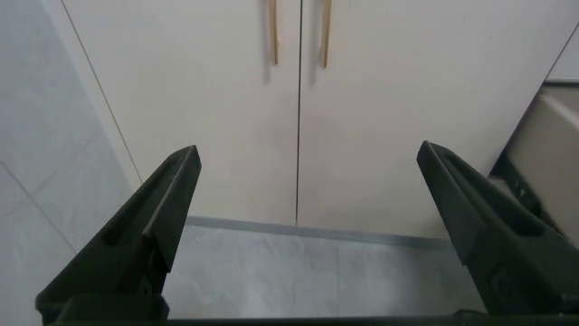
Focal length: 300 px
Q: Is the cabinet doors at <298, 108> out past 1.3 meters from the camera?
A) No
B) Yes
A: A) No
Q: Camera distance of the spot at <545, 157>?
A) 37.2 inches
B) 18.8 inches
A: B) 18.8 inches
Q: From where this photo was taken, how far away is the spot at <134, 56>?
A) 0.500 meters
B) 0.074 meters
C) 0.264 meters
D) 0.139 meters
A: A) 0.500 meters
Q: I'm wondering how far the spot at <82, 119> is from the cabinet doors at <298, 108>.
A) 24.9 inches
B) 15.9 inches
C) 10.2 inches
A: B) 15.9 inches
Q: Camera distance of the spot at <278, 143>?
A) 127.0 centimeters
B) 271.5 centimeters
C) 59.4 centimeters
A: C) 59.4 centimeters
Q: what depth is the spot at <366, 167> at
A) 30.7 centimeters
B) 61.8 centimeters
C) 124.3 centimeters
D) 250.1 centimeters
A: B) 61.8 centimeters
